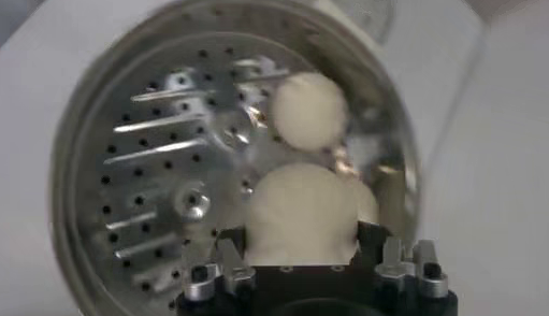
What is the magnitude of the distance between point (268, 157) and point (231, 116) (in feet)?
0.17

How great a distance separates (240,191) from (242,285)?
0.19 metres

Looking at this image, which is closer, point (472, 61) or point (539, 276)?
point (539, 276)

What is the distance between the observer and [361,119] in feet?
1.17

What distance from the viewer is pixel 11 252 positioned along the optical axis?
38.1cm

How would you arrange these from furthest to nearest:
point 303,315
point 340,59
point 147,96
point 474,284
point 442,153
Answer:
point 442,153 > point 474,284 > point 340,59 > point 147,96 > point 303,315

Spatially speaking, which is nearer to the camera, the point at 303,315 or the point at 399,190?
the point at 303,315

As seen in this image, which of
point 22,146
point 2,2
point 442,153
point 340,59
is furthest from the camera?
point 2,2

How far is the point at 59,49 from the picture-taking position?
0.41m

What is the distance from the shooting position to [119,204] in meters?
0.29

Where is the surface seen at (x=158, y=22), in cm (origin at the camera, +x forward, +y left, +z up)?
(24.7, 8.1, 9.5)

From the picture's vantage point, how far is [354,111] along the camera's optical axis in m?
0.36

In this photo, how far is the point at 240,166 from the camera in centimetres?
33.4

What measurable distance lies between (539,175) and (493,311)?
7.49 inches

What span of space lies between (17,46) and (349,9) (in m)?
0.46

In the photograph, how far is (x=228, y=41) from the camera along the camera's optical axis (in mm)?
330

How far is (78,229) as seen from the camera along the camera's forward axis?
264 mm

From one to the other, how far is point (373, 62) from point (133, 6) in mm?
312

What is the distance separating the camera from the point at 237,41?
1.094ft

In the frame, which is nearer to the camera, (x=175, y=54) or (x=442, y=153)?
(x=175, y=54)

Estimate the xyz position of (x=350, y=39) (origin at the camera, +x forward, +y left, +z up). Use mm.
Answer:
(309, -68, 105)

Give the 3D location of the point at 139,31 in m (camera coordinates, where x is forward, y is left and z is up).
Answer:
(0.239, 0.091, 0.085)

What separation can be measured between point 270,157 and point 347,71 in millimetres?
112
